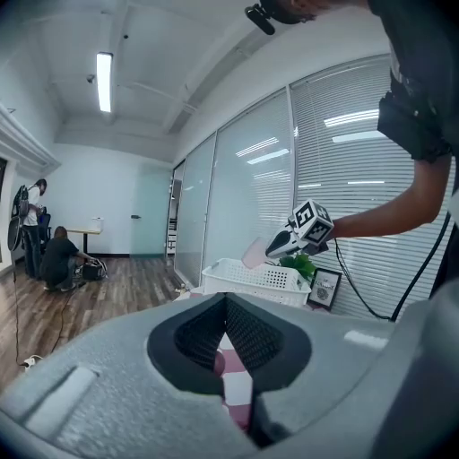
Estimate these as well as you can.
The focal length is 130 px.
Determine the physical width of the cup.
Options: 7.2 centimetres | 12.8 centimetres
7.2 centimetres

Who's farther from the camera here, the basket or the cup?
Options: the cup | the basket
the basket

